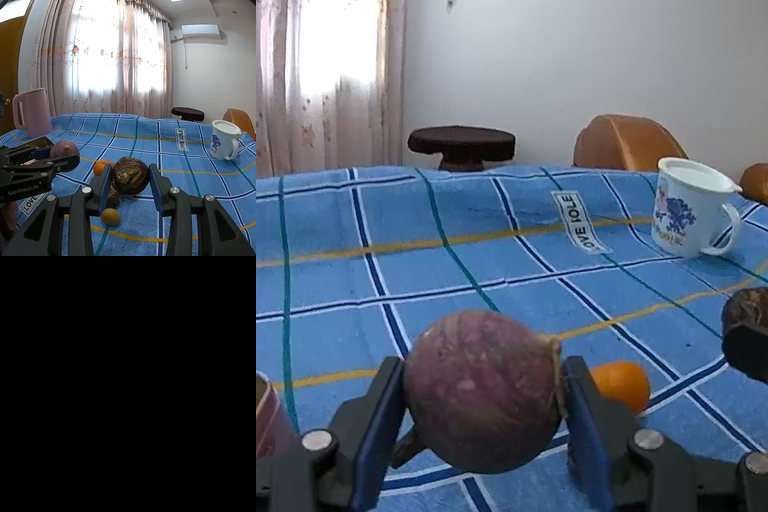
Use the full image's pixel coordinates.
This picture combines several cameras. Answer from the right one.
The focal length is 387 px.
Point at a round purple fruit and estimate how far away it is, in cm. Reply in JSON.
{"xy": [483, 391], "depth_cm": 9.2}
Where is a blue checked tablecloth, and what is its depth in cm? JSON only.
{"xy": [342, 278], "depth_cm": 31.3}
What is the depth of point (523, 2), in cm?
201.7
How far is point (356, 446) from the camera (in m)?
0.074
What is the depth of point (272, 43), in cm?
110.3
